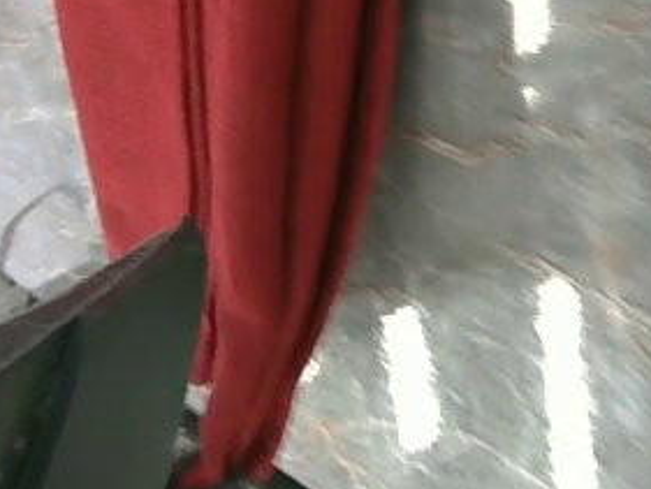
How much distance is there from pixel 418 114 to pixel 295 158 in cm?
3.3

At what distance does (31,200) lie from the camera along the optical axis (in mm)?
472

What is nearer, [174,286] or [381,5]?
[174,286]

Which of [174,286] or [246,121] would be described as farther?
[246,121]

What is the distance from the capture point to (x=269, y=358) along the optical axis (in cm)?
22.1

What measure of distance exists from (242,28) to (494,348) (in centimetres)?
10.5

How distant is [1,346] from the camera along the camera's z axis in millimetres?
103

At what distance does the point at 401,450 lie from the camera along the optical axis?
0.298 m

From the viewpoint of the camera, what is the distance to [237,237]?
0.207m

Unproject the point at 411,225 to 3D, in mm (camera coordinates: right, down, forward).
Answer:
(23, -5, 240)

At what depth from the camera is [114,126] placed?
0.314m

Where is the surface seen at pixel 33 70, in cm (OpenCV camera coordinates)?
(-12.2, -7.4, 39.6)

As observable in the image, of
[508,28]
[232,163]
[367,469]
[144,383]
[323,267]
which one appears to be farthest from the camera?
[367,469]

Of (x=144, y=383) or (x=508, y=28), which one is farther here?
(x=508, y=28)

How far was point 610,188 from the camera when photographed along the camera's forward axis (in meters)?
0.181

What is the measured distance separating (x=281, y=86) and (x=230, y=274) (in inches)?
1.78

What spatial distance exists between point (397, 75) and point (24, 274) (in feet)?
1.222

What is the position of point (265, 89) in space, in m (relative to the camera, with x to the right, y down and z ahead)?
(-0.013, -0.033, 0.194)

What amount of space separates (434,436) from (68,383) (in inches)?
7.42

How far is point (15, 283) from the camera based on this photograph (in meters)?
0.563

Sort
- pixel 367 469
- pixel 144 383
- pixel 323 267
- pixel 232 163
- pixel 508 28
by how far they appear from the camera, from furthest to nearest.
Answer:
1. pixel 367 469
2. pixel 323 267
3. pixel 232 163
4. pixel 508 28
5. pixel 144 383

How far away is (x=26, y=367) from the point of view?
0.319 ft

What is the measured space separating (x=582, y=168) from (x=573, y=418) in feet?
0.233
